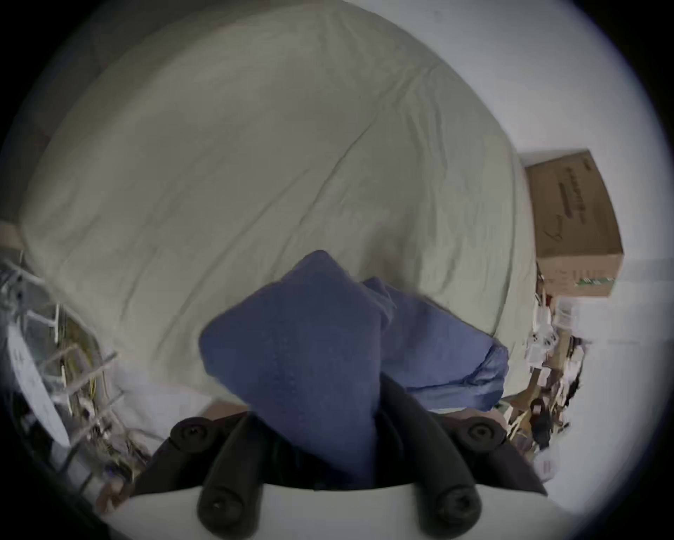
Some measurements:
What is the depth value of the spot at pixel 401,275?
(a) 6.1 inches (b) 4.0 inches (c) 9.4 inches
(c)
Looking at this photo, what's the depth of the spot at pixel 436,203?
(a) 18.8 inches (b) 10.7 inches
(b)
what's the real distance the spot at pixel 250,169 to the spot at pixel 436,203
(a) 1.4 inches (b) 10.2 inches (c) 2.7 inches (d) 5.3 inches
(b)
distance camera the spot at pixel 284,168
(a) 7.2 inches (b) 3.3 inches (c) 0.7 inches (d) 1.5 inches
(a)
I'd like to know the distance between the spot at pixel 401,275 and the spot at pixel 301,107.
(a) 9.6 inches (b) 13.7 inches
(a)
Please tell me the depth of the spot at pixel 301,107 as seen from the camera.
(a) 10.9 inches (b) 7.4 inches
(b)
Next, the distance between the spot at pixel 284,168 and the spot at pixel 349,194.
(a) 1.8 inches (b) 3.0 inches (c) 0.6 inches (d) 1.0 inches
(b)
